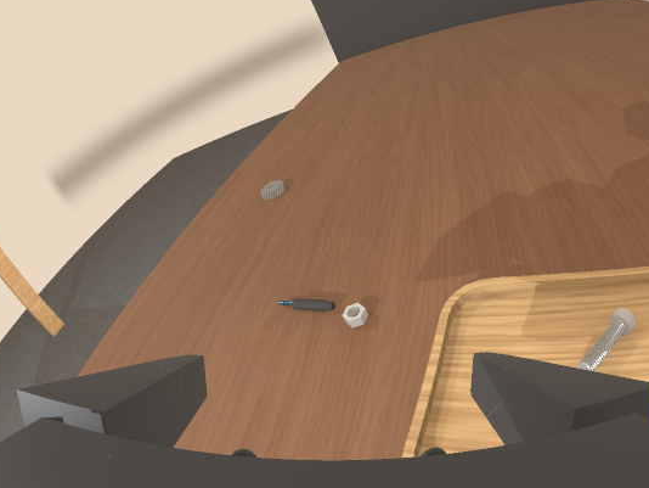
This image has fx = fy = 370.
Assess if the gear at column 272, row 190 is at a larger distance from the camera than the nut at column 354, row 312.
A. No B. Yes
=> B. Yes
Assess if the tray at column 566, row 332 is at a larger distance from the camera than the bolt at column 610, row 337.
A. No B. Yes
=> B. Yes
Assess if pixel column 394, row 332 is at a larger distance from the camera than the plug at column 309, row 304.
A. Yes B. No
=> B. No
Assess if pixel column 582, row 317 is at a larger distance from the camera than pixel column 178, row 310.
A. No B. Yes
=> A. No
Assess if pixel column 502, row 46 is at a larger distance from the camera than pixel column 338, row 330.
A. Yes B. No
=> A. Yes
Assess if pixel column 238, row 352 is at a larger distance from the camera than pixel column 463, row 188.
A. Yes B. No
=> B. No
